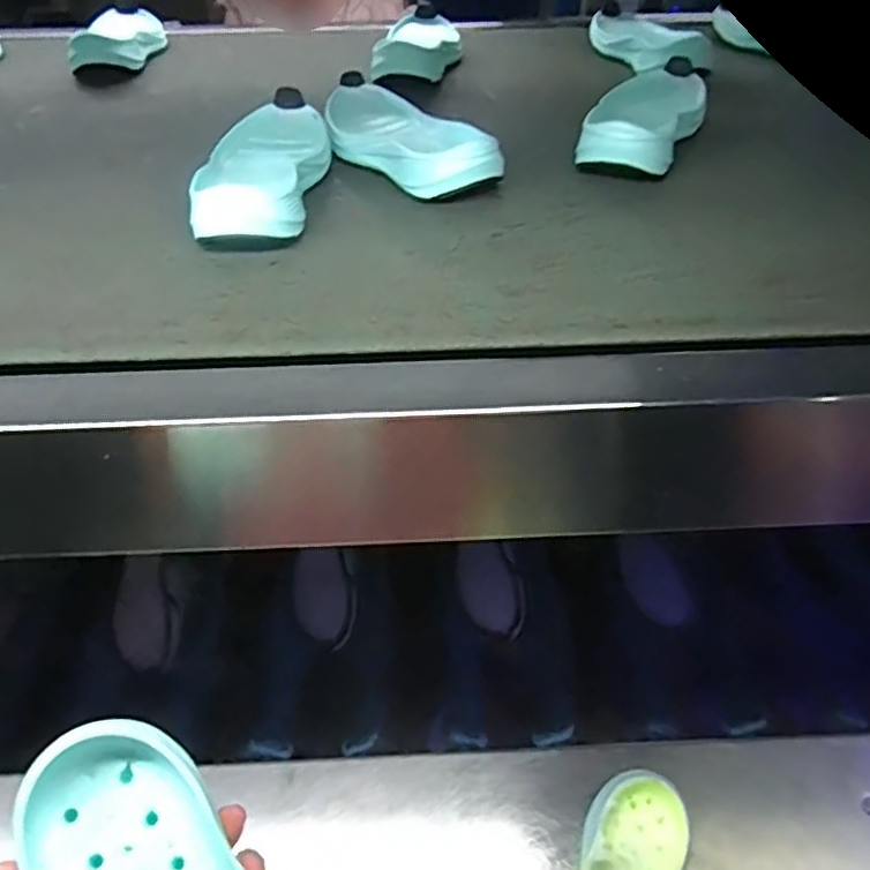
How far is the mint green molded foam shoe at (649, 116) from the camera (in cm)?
56.7
